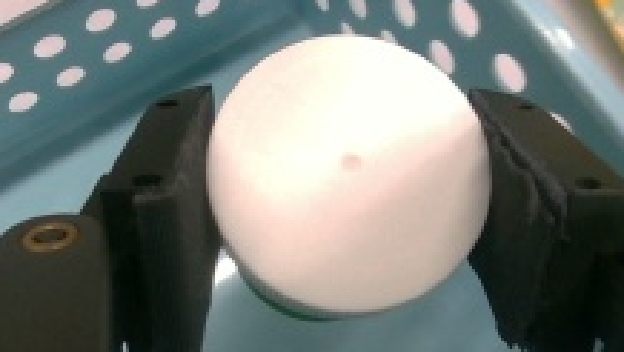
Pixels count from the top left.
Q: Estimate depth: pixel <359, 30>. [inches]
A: 6.9 in
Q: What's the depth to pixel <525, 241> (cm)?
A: 7.7 cm
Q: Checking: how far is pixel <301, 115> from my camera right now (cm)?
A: 8.2 cm
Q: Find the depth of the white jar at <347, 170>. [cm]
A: 7.8 cm
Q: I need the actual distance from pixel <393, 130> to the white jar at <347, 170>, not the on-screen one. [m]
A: 0.009 m
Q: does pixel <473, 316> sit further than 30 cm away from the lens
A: no
